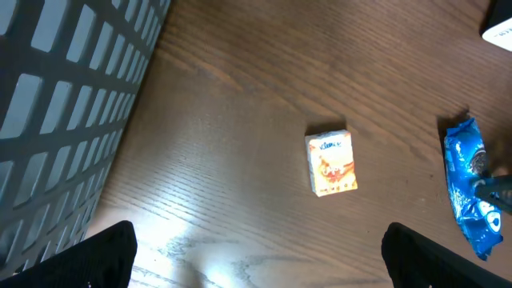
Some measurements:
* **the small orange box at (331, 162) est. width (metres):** 0.054
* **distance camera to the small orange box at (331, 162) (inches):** 12.4
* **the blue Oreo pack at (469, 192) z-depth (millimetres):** 353
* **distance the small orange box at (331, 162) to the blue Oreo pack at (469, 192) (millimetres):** 210
